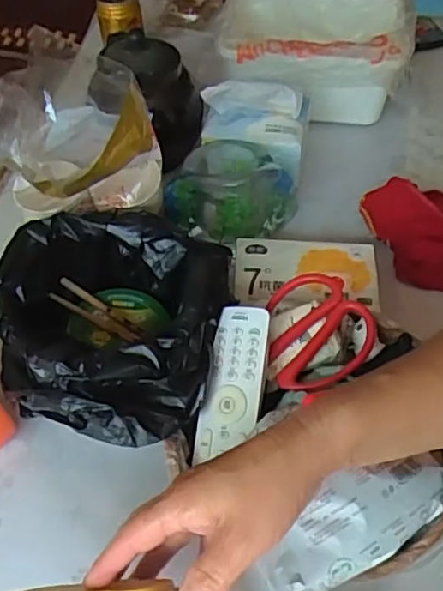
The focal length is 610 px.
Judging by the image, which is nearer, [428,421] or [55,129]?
[428,421]

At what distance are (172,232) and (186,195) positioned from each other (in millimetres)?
121

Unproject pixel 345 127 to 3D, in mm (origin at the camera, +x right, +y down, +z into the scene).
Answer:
(169, -228, 847)

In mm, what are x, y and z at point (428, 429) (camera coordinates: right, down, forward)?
(122, 79, 355)

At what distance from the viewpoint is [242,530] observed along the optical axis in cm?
30.6

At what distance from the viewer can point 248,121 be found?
73.5 cm

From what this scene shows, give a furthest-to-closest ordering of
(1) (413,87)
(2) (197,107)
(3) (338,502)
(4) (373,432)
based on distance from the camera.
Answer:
1. (1) (413,87)
2. (2) (197,107)
3. (3) (338,502)
4. (4) (373,432)

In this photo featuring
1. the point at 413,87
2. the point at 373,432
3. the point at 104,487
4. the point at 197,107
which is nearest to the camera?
the point at 373,432

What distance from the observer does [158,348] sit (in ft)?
1.578

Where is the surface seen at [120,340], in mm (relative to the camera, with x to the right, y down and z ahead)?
(-96, 43, 572)

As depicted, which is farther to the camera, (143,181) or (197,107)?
(197,107)

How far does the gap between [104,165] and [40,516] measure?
0.310 m

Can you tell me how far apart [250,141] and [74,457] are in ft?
1.322

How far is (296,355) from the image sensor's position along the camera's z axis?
20.60 inches

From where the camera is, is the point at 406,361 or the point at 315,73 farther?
the point at 315,73

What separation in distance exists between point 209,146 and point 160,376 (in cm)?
32.9

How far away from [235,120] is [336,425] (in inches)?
19.60

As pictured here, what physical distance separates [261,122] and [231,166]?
70 millimetres

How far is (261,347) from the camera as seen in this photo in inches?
19.87

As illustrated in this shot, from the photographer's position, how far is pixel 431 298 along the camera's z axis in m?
0.667

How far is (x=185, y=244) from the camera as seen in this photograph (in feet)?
1.805

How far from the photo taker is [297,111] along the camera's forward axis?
0.729 m

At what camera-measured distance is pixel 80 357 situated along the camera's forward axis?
0.461m
